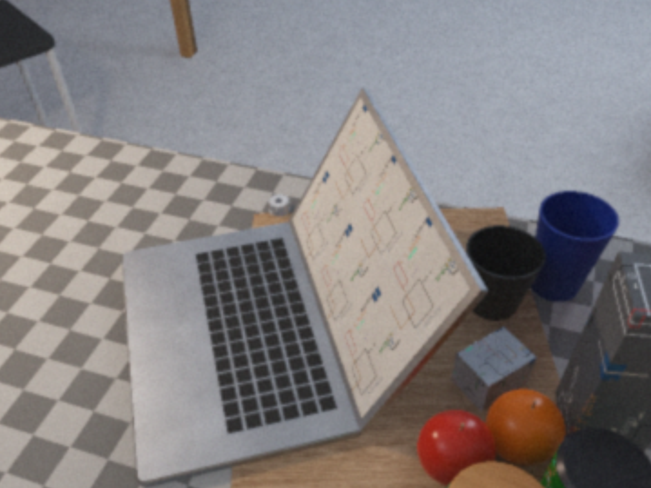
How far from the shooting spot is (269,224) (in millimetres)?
849

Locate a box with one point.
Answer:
(492, 369)

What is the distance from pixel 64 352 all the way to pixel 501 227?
50.7 cm

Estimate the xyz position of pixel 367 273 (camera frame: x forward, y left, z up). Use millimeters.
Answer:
(647, -42, -30)

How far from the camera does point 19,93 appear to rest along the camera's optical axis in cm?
262.4

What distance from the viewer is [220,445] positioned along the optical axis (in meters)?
0.593

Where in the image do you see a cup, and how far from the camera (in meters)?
(505, 260), 0.735 meters

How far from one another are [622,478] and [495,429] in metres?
0.124

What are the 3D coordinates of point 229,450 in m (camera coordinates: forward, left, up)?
(0.589, 0.092, -0.198)

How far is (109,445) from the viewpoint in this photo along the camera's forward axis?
0.610 meters

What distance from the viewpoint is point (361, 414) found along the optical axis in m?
0.604

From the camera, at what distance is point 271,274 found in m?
0.760

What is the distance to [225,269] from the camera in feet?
2.526

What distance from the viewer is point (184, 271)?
30.27 inches
